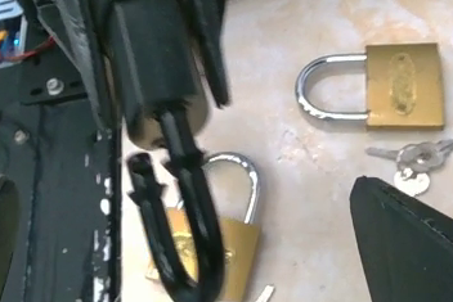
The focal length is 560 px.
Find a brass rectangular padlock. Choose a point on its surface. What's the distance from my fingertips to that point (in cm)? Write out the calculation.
Where the fingertips would meet: pixel (190, 188), depth: about 14.9 cm
Brass rectangular padlock: pixel (403, 66), depth: about 39.2 cm
Forward = object depth - fingertip depth = 39.2 - 14.9 = 24.3 cm
Right of the fingertips: about 14.4 cm
Down from the fingertips: about -5.3 cm
Straight-line distance = sqrt(forward^2 + right^2 + down^2) = sqrt(24.3^2 + 14.4^2 + (-5.3)^2) = 28.7 cm
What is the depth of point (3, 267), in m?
0.137
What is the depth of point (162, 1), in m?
0.150
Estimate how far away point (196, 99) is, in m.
0.146
